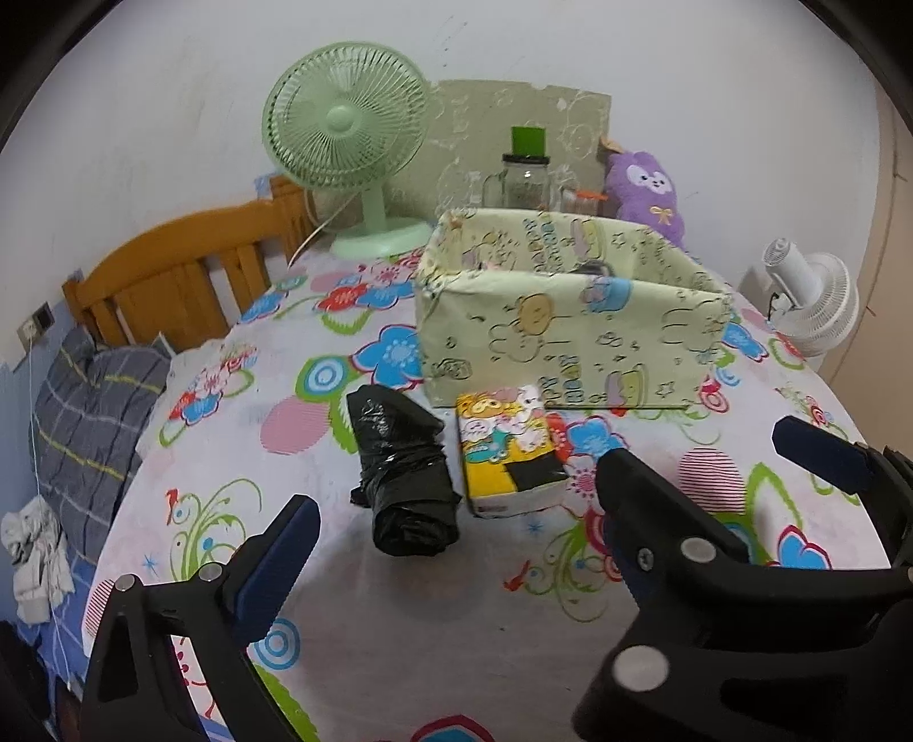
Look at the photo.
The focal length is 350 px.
Would the gripper, opening to 22 mm, be too small for the cartoon tissue pack? Answer: yes
In this photo, which way must the cartoon tissue pack travel vertically to reach the fabric box at [571, 337]: up or down? Answer: up
